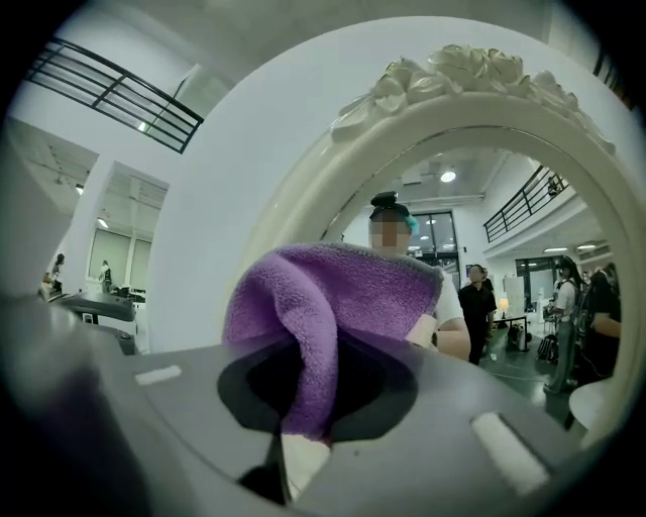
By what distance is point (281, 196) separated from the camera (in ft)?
0.370

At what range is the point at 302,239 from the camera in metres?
0.110

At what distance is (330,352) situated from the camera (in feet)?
0.262

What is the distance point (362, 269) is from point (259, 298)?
0.073m

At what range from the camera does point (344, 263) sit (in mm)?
99

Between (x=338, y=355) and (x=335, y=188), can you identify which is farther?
(x=335, y=188)

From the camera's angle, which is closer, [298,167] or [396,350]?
[396,350]

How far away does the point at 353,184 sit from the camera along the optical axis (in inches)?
4.16

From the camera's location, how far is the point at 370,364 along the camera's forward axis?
63mm

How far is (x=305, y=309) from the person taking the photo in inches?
3.41

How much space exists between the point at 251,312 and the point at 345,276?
2.83 inches

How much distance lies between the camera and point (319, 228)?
0.373ft

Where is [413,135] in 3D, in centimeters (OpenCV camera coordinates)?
(7.0, -9.2, 9.0)

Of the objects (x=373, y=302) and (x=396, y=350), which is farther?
(x=373, y=302)

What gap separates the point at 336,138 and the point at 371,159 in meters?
0.030

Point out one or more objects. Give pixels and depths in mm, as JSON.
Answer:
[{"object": "cloth", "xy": [339, 288], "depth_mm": 98}]

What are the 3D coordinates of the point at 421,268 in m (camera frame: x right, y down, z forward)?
(0.067, 0.009, 0.094)

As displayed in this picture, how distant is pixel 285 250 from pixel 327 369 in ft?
0.261
